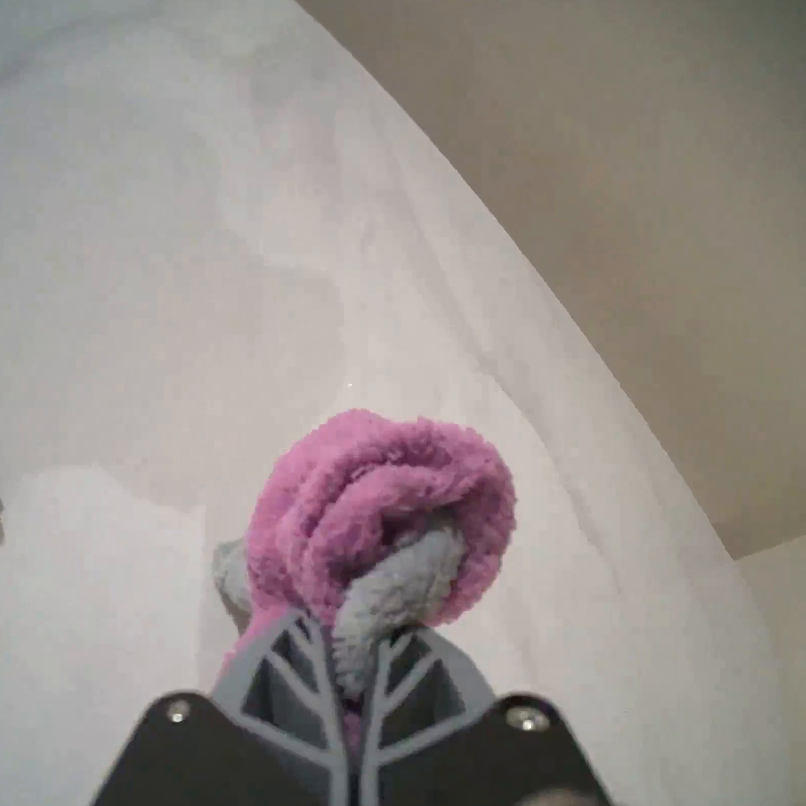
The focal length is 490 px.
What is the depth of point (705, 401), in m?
0.777
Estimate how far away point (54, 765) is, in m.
0.113
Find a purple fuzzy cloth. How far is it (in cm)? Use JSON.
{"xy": [361, 486], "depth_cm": 9.9}
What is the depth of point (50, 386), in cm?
15.4
